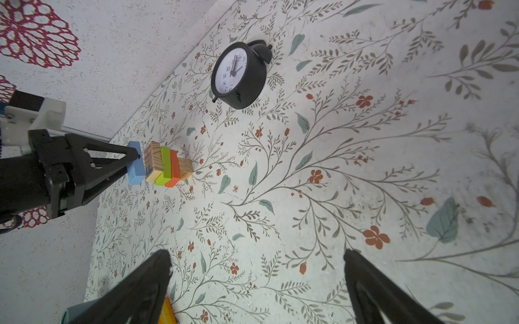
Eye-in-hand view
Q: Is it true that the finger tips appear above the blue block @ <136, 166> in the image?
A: No.
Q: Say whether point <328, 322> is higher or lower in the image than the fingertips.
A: Point <328, 322> is lower in the image.
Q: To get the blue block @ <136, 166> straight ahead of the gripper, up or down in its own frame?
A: Go down.
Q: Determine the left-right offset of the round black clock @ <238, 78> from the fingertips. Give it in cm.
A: Best guess: 2.6 cm to the left.
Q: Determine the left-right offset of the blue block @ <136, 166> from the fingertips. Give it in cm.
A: Best guess: 18.4 cm to the left.
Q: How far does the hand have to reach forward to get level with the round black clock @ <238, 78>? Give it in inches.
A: The round black clock @ <238, 78>: 9.5 in.
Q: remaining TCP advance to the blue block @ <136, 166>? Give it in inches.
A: Around 7.2 in to go.
